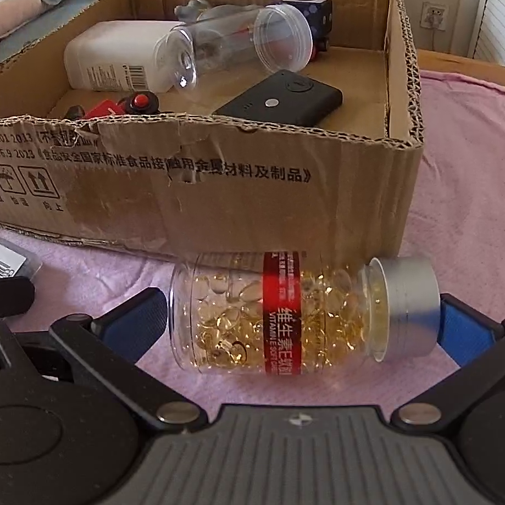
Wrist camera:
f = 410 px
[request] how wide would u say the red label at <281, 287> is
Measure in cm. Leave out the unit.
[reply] 1.2
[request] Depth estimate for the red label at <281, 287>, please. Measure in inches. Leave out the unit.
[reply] 5.3
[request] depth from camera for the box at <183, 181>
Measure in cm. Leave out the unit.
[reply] 15.0
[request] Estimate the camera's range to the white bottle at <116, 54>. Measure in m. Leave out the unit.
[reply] 0.257
